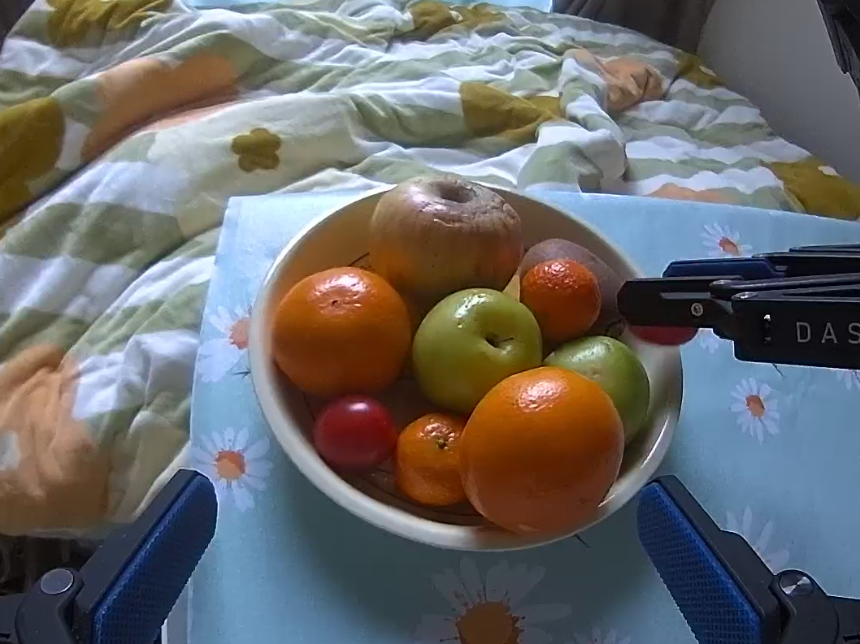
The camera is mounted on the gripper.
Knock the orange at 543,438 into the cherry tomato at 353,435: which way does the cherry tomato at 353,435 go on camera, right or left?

Left.

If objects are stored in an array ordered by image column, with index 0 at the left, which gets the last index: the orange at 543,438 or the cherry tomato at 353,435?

The orange.

